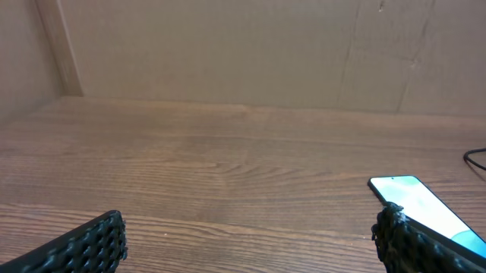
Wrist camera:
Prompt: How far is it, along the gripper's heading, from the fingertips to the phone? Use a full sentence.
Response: The along-axis distance from the fingertips to the phone works out to 20.8 centimetres.

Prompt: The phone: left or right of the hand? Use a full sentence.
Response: Horizontally, the phone is offset from the gripper to the right.

